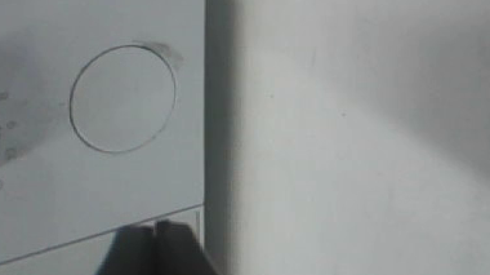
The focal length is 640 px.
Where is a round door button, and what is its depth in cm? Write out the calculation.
Pixel: (123, 96)
Edge pixels: (82, 139), (163, 59)
Size in the image = sqrt((163 - 82)**2 + (139 - 59)**2) = 114 px
Real size ~ 3.5 cm
Distance from the camera = focal length * real size / size in the image = 640 * 3.5 / 114 = 19.6 cm
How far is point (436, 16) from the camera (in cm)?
14.0
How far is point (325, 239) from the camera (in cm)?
19.4
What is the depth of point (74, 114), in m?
0.195
